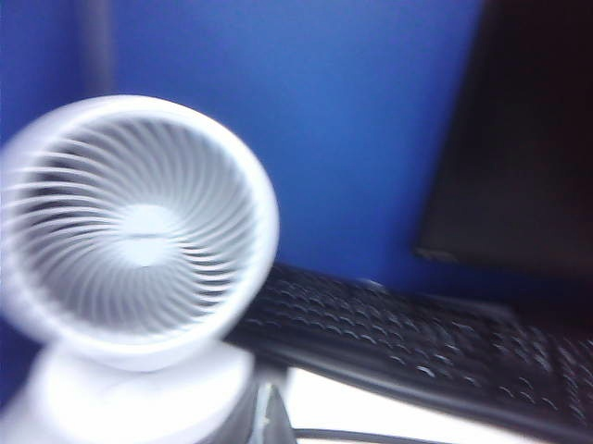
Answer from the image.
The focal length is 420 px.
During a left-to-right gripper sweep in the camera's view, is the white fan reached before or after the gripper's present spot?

before

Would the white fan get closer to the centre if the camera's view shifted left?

yes

